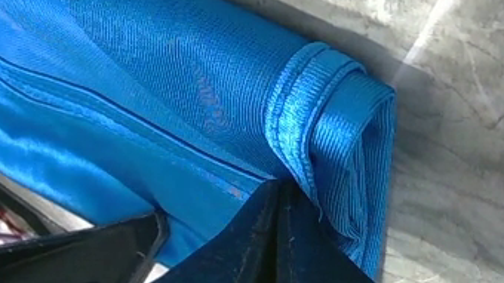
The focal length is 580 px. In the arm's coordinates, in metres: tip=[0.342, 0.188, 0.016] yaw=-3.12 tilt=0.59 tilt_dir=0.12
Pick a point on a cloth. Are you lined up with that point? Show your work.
Cloth: pixel (117, 88)
Where the gripper would land: (295, 179)
Offset right in the image ≈ -0.051 m
Offset up in the image ≈ 0.012 m
Image right, in the arm's axes = (cos(yaw), sin(yaw)) = (cos(-3.12), sin(-3.12)) = (-1.000, -0.022)
Image up, in the arm's axes = (-sin(yaw), cos(yaw)) = (0.022, -1.000)
Move = offset right × image right + offset up × image up = -0.051 × (-1.000, -0.022) + 0.012 × (0.022, -1.000) = (0.051, -0.011) m
Goal = tip + move = (0.342, 0.188) + (0.051, -0.011) = (0.393, 0.177) m
Distance to move = √(0.051² + (-0.011)²) = 0.052 m
Lined up (within 0.02 m)? 0.052 ≥ 0.02, so no
